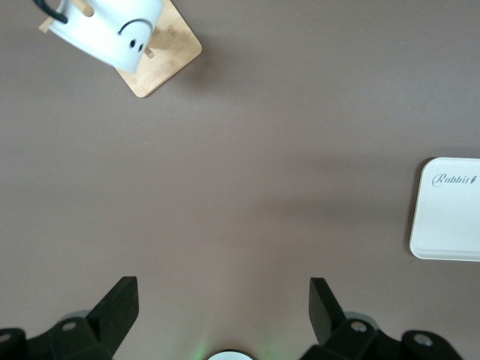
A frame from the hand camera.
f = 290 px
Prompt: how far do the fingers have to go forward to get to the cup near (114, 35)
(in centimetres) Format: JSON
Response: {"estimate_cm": 14.2}

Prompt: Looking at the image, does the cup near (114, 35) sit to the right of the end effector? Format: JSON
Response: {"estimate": false}

